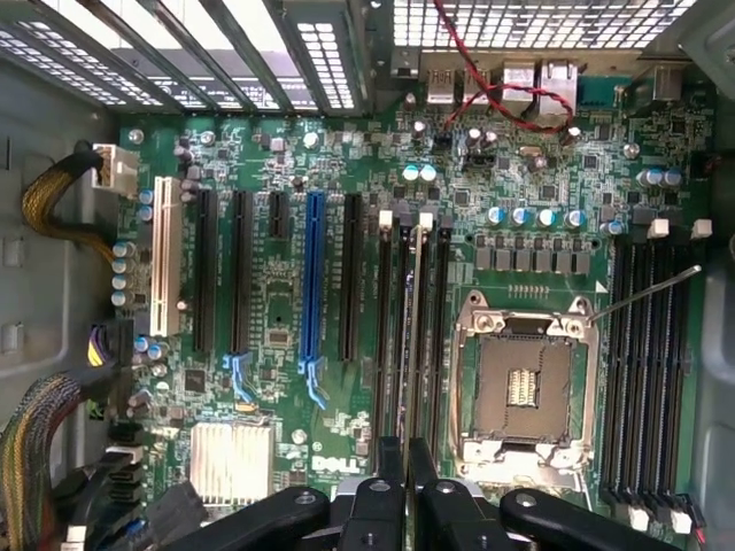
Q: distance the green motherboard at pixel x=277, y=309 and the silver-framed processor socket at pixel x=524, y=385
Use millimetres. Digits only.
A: 142
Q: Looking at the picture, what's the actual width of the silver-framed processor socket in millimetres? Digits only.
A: 78
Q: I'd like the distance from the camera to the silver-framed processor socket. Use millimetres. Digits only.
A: 244
